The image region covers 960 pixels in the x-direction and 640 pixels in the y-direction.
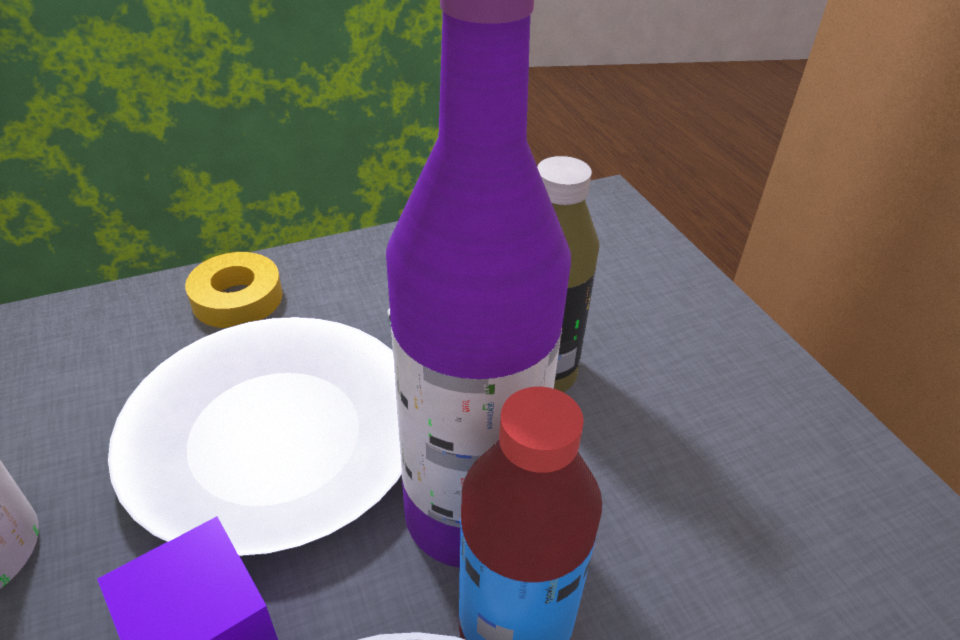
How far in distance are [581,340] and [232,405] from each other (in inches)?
9.06

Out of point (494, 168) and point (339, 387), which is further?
point (339, 387)

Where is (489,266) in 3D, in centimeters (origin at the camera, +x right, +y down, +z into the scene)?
(0.3, -2.0, 26.6)

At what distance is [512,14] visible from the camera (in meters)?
0.223

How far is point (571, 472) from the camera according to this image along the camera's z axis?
27.2 cm

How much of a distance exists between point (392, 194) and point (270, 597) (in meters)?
0.691

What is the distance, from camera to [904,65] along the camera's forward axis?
119.7 centimetres

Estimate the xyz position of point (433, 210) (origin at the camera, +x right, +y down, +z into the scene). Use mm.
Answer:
(-17, -40, 266)

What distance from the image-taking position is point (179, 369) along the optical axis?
1.570ft

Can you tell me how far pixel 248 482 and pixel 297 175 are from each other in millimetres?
573

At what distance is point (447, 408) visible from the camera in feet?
1.019

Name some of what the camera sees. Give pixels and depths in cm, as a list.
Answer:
- plate (261,434): 45.5 cm
- bottle (528,523): 27.2 cm

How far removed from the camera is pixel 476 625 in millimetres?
331

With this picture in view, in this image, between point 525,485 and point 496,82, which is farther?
point 525,485

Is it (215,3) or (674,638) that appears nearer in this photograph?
(674,638)

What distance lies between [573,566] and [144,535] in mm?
254

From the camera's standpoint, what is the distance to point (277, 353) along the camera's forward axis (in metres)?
0.500

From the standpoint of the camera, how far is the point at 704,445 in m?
0.464
